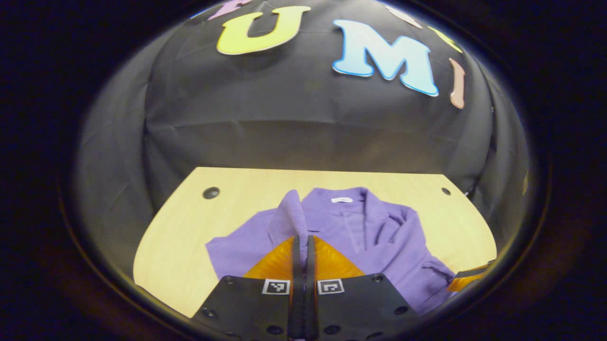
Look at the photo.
How far off is the point at (182, 233) from whoever took this picture? No need to be exact.
25 cm
How far off is the point at (379, 80) from whoever took this picture? No need to be exact.
34 cm
How far off is the point at (289, 113) from whoever took this picture? No need to be exact.
44 cm
How far off is the point at (298, 186) from whoever took this picture? No need to be exact.
45 cm
How far off is the point at (379, 200) from whoever took this picture? No need to be exact.
35 cm
